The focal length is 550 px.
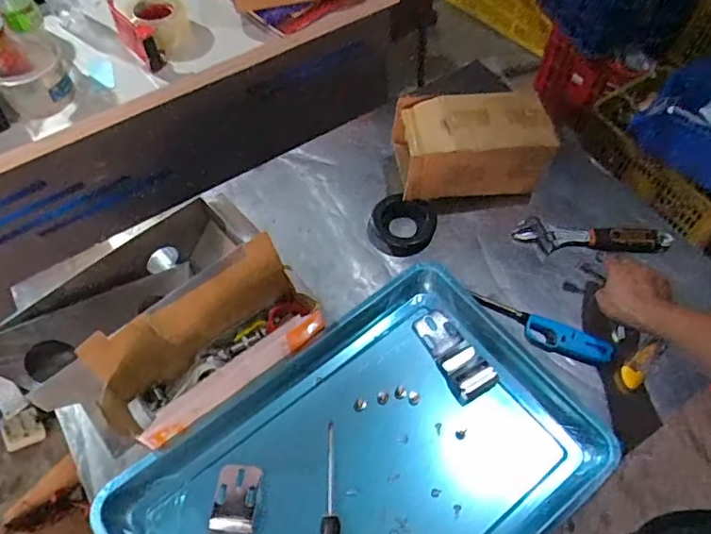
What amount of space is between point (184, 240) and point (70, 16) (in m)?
0.55

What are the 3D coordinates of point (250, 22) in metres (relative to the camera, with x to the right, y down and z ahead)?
(-0.201, -0.467, 1.059)

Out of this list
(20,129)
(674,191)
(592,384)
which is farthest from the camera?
(674,191)

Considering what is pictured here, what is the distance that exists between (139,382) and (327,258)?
35.0 cm

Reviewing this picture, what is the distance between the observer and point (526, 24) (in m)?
2.37

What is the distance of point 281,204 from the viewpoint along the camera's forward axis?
99.8cm

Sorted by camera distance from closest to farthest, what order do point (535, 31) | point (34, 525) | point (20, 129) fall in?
point (20, 129) < point (34, 525) < point (535, 31)

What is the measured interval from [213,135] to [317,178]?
23.7 cm

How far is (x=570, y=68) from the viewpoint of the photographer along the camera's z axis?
2004mm

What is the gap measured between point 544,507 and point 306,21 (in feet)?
3.02

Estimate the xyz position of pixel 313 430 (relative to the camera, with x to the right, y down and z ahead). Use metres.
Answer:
(-0.059, 0.229, 0.777)

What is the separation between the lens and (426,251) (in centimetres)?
93.0

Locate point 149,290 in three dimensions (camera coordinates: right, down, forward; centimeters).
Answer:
(-31.7, 3.6, 85.4)

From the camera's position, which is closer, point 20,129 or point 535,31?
point 20,129

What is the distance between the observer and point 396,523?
0.72 m

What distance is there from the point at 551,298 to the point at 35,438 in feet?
4.37

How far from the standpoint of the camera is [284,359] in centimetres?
79.3

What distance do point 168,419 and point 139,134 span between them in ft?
1.83

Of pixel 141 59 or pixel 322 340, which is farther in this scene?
pixel 141 59

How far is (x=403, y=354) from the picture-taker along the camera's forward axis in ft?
2.74

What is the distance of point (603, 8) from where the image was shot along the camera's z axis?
1.98 metres

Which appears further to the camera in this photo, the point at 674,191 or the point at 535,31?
the point at 535,31

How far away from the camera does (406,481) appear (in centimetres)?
74.7
